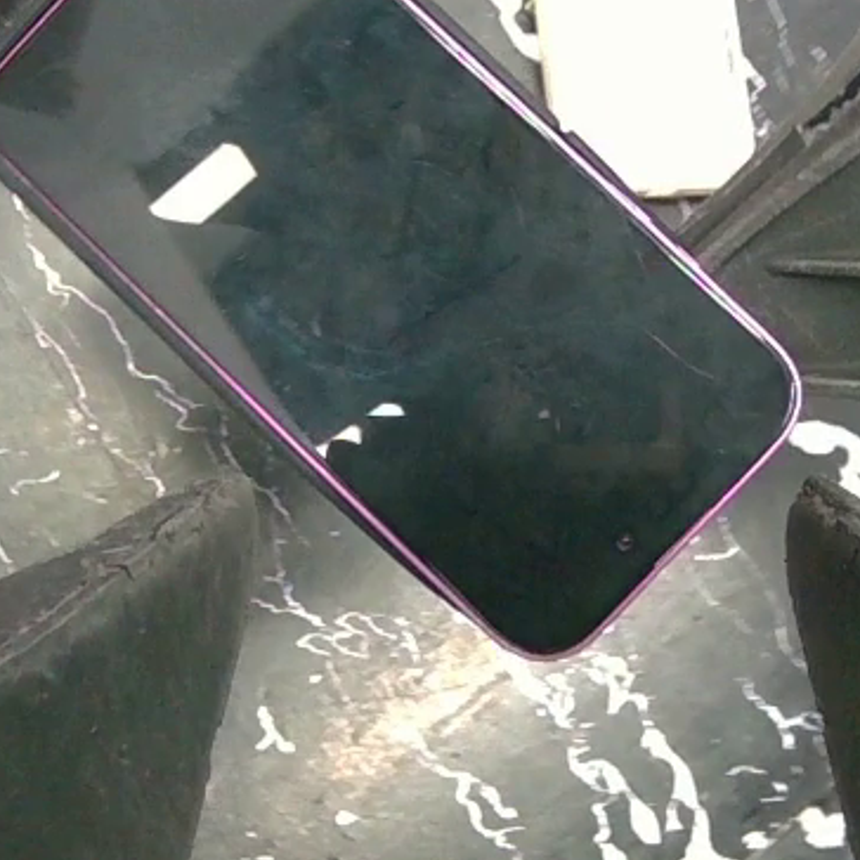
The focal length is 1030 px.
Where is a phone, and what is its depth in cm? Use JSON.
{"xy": [381, 249], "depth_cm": 17.5}
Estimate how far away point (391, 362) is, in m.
0.175
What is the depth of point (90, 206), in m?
0.173
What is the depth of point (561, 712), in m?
0.335
